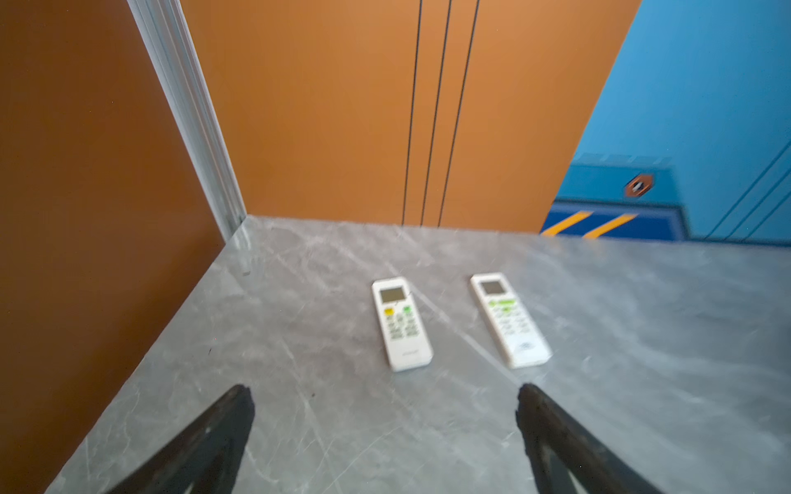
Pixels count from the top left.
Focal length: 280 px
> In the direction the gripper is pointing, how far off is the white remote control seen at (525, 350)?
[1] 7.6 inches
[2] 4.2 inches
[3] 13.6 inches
1
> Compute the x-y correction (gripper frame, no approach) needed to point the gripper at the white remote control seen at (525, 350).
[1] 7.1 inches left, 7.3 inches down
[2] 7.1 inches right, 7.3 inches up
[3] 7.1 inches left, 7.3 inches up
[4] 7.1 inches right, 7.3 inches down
4
